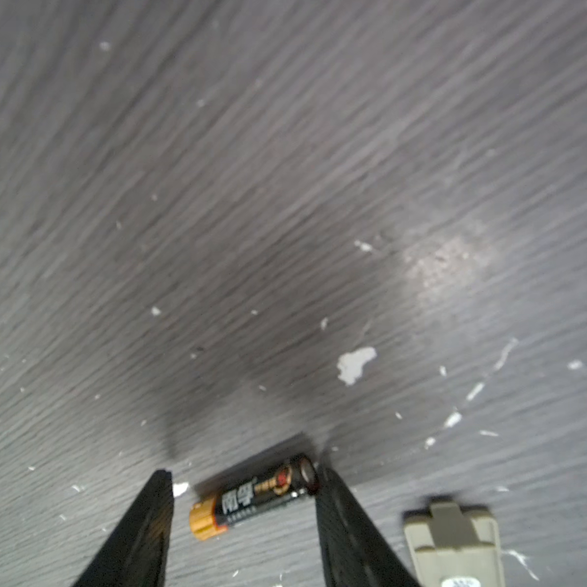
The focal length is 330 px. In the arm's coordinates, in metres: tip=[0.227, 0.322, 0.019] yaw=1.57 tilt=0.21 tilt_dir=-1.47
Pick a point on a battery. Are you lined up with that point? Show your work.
Battery: pixel (291, 481)
Spot straight below the gripper: (243, 479)
Error right in the picture ≈ 0.014 m
Error up in the picture ≈ 0.005 m
Picture right, in the arm's axes = (cos(yaw), sin(yaw)) = (cos(1.57), sin(1.57)) = (0.001, 1.000)
Picture up, in the arm's axes = (-sin(yaw), cos(yaw)) = (-1.000, 0.001)
Move = error right * picture right + error up * picture up = 0.014 * (0.001, 1.000) + 0.005 * (-1.000, 0.001) = (-0.005, 0.014) m
Target = tip + move = (0.227, 0.322) + (-0.005, 0.014) = (0.222, 0.336) m
Length of the move = sqrt((-0.005)^2 + 0.014^2) = 0.015 m
Lined up (within 0.02 m)? 0.015 < 0.02, so yes
